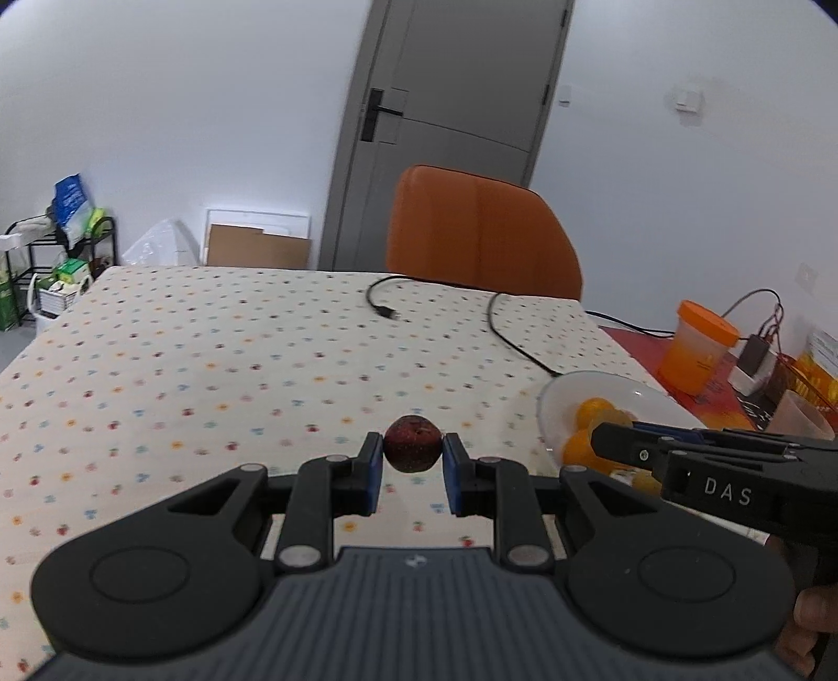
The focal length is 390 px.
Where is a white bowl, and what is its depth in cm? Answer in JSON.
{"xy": [563, 396], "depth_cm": 29.8}
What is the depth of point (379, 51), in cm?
124.1
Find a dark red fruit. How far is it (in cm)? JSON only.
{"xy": [411, 440], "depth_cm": 15.0}
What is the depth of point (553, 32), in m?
1.286
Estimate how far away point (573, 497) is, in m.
0.082
